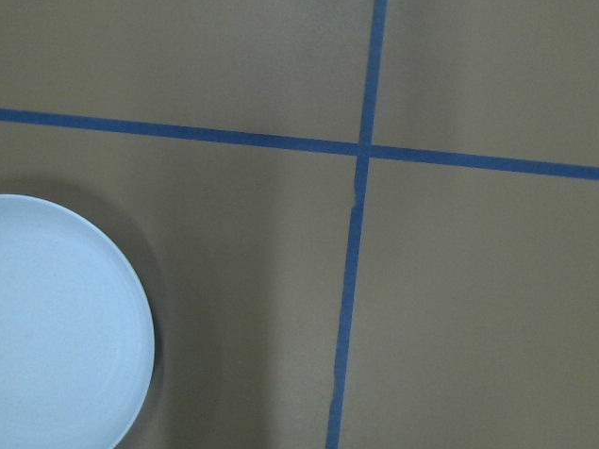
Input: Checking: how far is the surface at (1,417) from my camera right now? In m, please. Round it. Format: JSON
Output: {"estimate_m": 0.37}
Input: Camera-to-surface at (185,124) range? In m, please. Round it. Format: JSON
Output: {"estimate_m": 0.36}
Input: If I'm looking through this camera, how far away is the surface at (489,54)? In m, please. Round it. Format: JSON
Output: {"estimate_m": 0.35}
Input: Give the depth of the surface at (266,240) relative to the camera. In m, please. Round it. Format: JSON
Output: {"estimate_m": 0.36}
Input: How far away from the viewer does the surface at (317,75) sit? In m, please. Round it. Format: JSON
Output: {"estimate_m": 0.35}
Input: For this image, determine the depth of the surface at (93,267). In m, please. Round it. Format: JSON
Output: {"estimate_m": 0.36}
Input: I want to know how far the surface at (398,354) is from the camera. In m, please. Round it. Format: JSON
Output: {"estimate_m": 0.36}
